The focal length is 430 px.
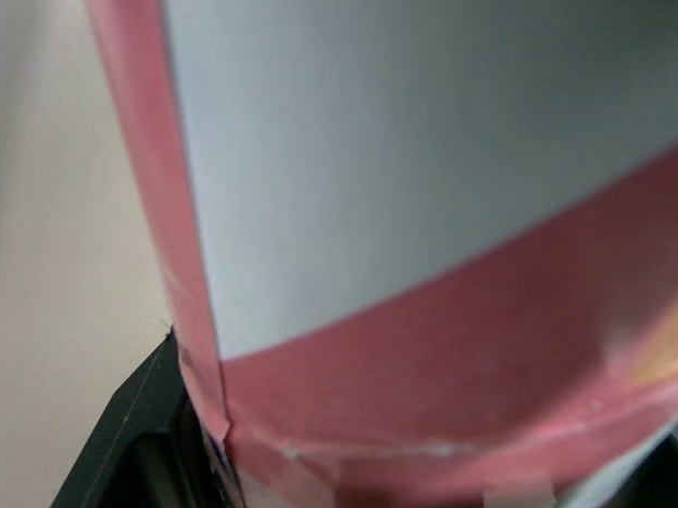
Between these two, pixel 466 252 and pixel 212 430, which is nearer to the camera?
pixel 212 430

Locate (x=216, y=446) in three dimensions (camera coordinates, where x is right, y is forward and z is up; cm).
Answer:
(-2.0, 6.9, -3.1)

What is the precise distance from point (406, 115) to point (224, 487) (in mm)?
80

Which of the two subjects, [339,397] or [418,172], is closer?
[339,397]

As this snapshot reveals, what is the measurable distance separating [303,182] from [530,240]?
5.3 centimetres

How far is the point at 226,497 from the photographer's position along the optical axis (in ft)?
0.24

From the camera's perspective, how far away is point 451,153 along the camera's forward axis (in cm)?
9.6

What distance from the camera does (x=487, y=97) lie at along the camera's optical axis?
102 millimetres

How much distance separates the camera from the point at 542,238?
98mm

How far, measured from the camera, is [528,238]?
0.10 meters

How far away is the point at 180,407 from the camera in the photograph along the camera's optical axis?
69 mm

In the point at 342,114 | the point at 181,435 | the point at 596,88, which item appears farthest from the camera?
the point at 596,88

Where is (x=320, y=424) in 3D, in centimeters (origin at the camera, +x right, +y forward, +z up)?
(-0.3, 7.1, -2.8)

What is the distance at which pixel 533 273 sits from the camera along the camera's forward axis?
0.09m

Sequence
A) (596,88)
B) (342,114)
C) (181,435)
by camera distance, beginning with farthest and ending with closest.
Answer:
(596,88) → (342,114) → (181,435)

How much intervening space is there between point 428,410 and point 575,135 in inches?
3.28

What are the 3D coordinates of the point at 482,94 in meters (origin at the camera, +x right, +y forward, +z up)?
(0.034, 0.101, 0.038)

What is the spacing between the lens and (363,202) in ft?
0.31

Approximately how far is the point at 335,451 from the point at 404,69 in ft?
0.26

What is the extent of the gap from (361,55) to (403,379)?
7.2 centimetres

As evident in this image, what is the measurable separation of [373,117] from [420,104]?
1.1 centimetres

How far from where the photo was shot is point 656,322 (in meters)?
0.10

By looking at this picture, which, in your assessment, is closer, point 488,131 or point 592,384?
point 592,384
